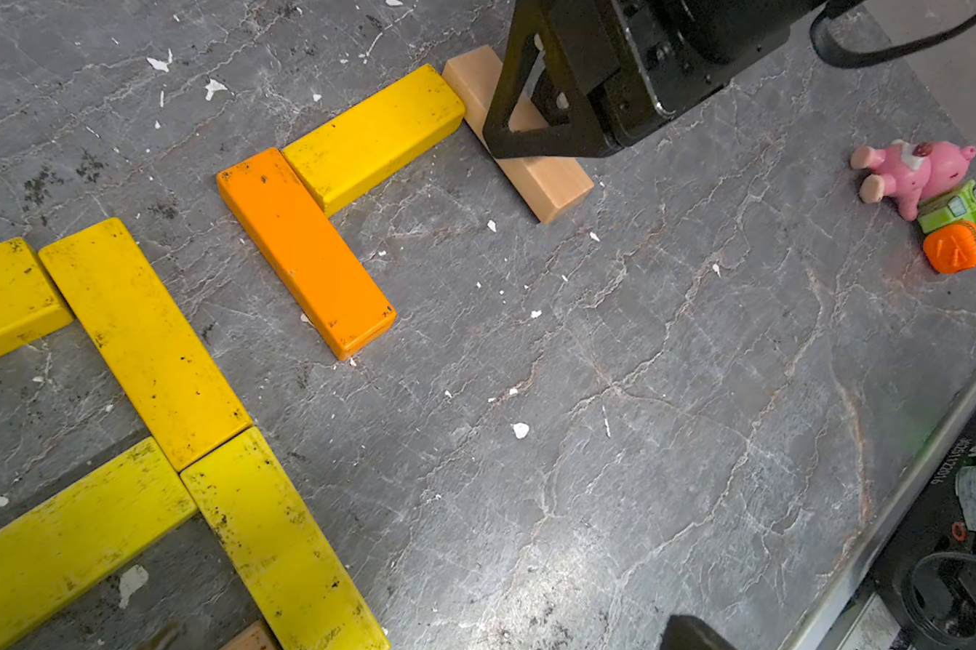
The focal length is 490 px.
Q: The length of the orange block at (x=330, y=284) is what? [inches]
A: 3.5 inches, roughly.
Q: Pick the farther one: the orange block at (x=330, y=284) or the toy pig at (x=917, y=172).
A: Looks like the toy pig.
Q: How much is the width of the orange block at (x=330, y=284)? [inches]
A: 1.2 inches, roughly.
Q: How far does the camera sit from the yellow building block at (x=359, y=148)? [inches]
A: Roughly 8.6 inches.
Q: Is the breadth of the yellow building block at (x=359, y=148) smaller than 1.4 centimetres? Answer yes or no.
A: No
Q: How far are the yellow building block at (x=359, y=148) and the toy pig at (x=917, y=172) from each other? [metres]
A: approx 0.362 metres
